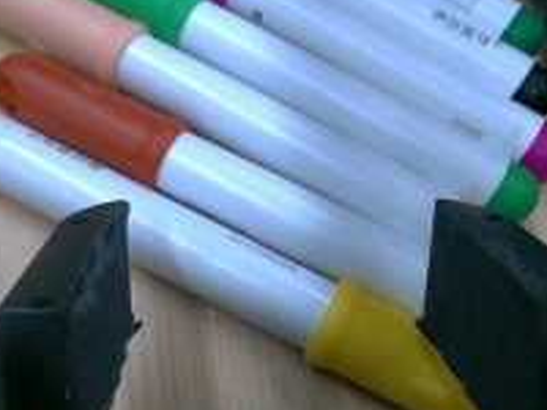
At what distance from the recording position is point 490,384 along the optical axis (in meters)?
0.082

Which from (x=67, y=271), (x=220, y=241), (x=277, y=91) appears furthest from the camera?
(x=277, y=91)

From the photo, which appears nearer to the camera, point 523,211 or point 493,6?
point 523,211

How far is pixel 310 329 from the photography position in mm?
113

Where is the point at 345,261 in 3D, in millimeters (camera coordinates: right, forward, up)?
(14, 120, -11)

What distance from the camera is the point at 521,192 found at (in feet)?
0.438

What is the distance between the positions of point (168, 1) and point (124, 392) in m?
0.090

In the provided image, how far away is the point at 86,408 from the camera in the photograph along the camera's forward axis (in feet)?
0.230

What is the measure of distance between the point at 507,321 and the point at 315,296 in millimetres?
42

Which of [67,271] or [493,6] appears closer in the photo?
[67,271]

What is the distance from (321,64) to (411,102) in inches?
0.90

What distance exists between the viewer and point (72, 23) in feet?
0.447

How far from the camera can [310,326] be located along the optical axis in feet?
0.371

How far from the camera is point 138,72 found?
13.3 cm

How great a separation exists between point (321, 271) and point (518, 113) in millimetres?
61

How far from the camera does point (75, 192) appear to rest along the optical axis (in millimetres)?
119

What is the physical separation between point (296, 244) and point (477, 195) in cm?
4.2

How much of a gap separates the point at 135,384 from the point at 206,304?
0.85 inches

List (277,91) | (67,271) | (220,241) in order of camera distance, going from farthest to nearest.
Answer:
(277,91) > (220,241) > (67,271)

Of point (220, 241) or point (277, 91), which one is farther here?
point (277, 91)

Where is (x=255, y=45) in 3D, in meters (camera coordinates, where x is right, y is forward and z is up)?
(-0.004, 0.140, 0.038)

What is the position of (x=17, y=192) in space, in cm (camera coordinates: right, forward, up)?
(-5.4, 12.1, 0.3)

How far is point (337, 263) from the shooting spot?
0.120m
